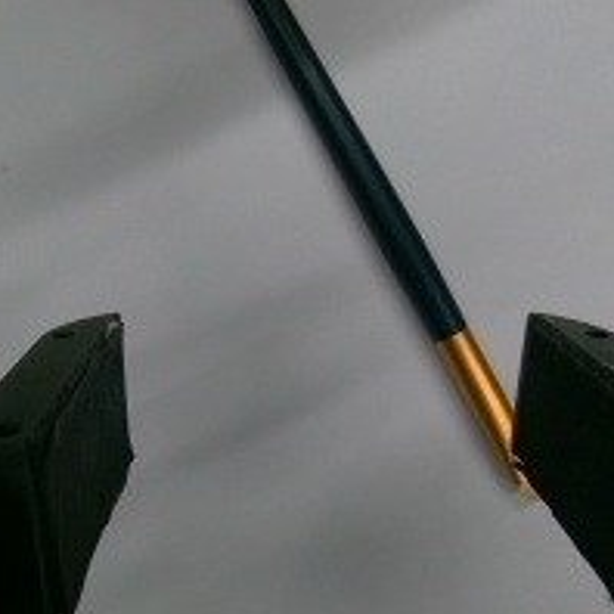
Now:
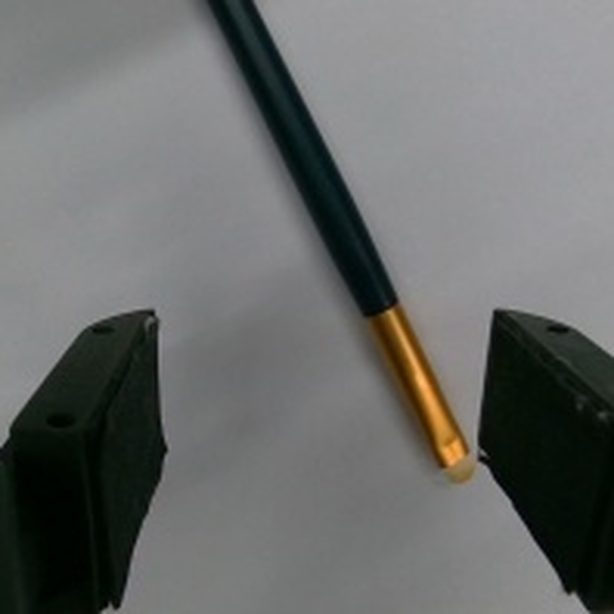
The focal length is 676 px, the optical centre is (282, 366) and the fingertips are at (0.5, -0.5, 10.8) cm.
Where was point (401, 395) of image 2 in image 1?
[476, 418]
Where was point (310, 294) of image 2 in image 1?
[373, 310]
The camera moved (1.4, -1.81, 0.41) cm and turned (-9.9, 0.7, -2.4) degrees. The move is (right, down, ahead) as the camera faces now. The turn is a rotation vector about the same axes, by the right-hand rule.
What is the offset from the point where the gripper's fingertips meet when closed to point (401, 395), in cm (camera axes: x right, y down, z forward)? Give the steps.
Same point in image 1: (476, 418)
Lens distortion: small
Corrected for the turn = (476, 418) rotated by (9.9, -0.7, 2.4) degrees = (467, 309)
Shift in y = 309 − 395 = -86 px
Pixels from centre = 309 − 366 = -57 px
Depth = (focal length × move down − pixels from centre × move ahead) ÷ shift = (676 × (-1.81) − (-57) × 0.41) ÷ (-86) = (-1223.56 − (-23.37)) ÷ (-86) = -1200.19 ÷ (-86) = 14.0 cm
Right of the camera = (x − centre x) × depth ÷ focal length = (401 − 282) × 14.0 ÷ 676 = 2.5 cm
Down from the camera = (y − centre y) × depth ÷ focal length = (395 − 366) × 14.0 ÷ 676 = 0.6 cm
Offset = (right, down, depth) − fingertips = (2.5, 0.6, 14.0) − (0.5, -0.5, 10.8) = (2.0, 1.1, 3.2) cm
If I closed now, would that point be between the fingertips? no
